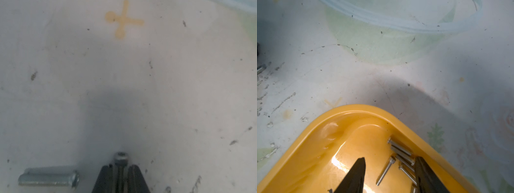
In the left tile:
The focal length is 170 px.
(1) How far from the camera would you say the slim screw at (x=119, y=157) is, in cm?
Solution: 9.6 centimetres.
(2) How far apart are the fingertips and the stubby screw at (x=48, y=179), in cm?
Solution: 4.1 centimetres.
(3) sideways and vertical correction to aim the gripper at the slim screw at (x=119, y=157), in cm?
Solution: 0.0 centimetres right, then 0.4 centimetres up.
